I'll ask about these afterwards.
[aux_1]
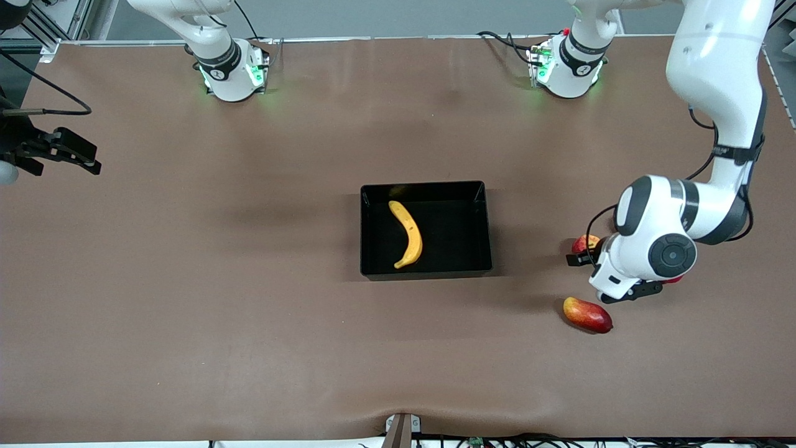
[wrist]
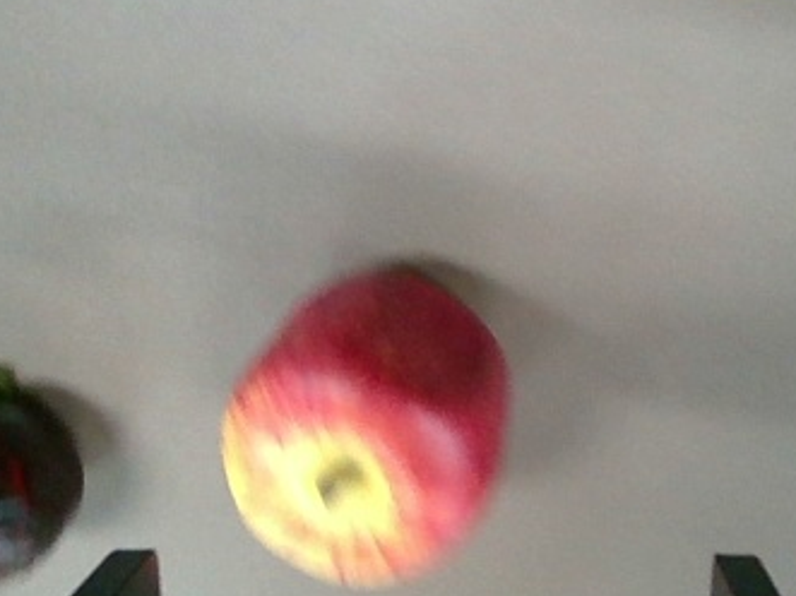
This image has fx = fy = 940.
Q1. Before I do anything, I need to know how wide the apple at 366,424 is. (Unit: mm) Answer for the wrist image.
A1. 63

